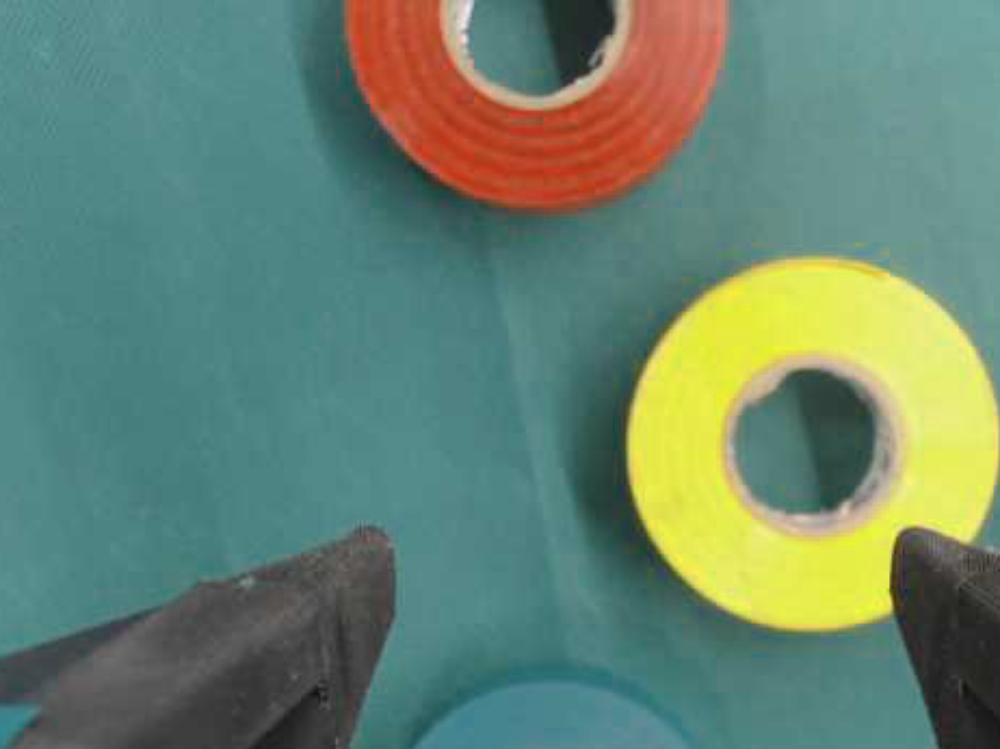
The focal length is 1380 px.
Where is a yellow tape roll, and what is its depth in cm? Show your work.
Pixel: (808, 572)
Endpoints: (673, 567), (947, 315)
Size in the image = √((947 - 673)² + (567 - 315)²) = 372 px
Real size ≈ 7.4 cm
Depth = focal length × real size / size in the image = 1380 × 7.4 / 372 = 27.5 cm
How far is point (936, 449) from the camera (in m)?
0.28
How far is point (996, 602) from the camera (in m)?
0.13
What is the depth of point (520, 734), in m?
0.28
